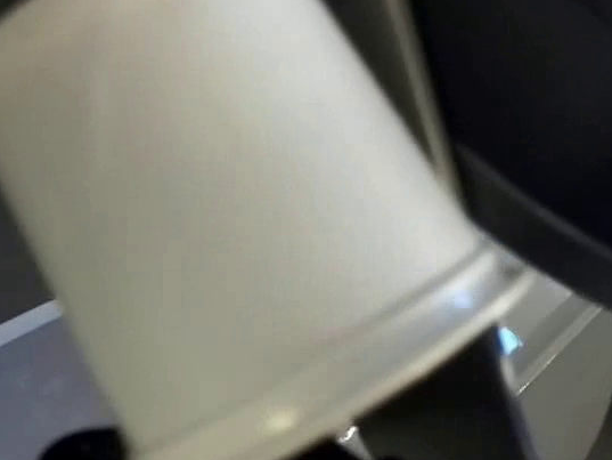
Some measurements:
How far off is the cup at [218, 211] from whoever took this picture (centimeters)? 7.4 centimeters
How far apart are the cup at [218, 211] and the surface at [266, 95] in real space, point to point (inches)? 0.5 inches
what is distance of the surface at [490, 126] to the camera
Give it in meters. 0.108 meters
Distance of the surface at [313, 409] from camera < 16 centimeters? yes
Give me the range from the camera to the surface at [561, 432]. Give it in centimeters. 64.0 centimeters
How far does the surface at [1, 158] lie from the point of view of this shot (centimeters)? 8.2 centimeters
